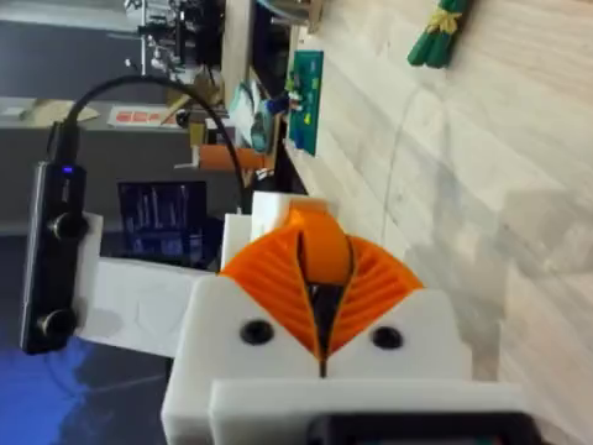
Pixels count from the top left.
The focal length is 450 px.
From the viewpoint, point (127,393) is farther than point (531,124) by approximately 7.3 feet.
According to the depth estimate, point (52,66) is 14.2 feet from the camera.
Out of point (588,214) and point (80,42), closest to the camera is point (588,214).
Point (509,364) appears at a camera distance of 1.0 feet.
